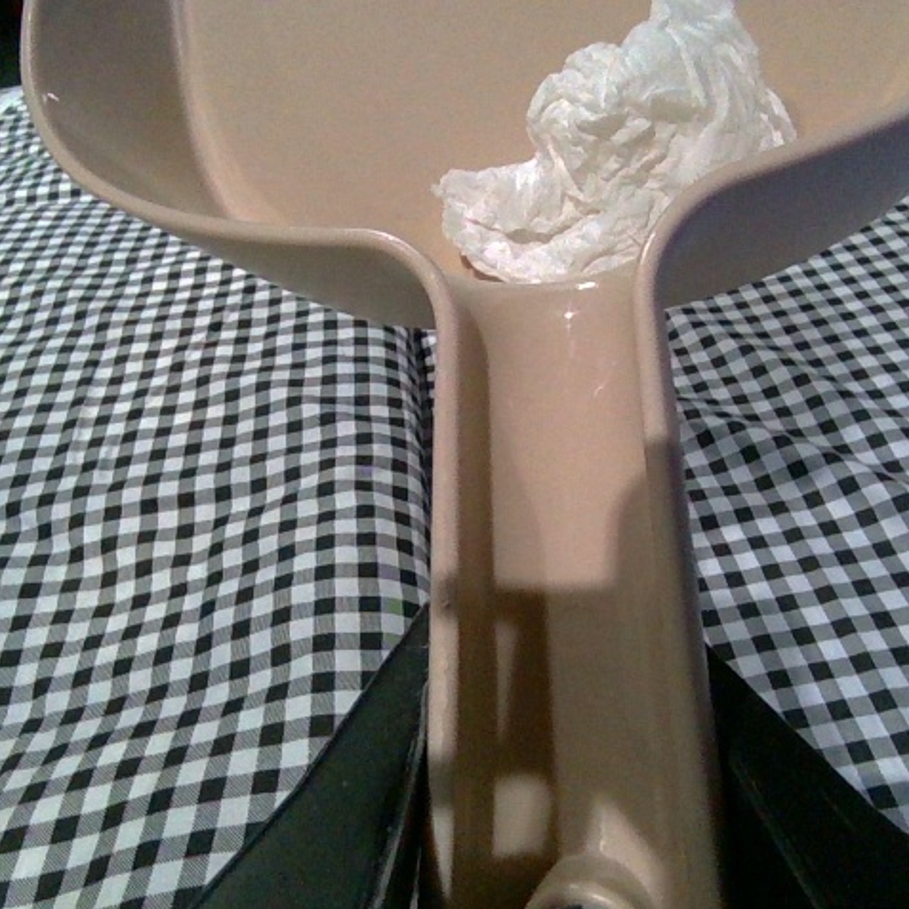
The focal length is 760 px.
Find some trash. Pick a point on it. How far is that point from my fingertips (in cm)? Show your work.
Where the fingertips would meet: pixel (546, 628), depth ≈ 10.2 cm
Trash: pixel (626, 143), depth ≈ 15.7 cm
Ahead = object depth − fingertip depth = 15.7 − 10.2 = 5.5 cm
Right of the fingertips ≈ 2.2 cm
Down from the fingertips ≈ -8.9 cm
Total distance = √(ahead² + right² + down²) = √(5.5² + 2.2² + (-8.9)²) = 10.7 cm
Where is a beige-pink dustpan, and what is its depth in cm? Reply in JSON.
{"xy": [290, 113], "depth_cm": 20.3}
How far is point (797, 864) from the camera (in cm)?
6.7
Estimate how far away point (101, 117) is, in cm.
17.9
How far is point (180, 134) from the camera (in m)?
0.202
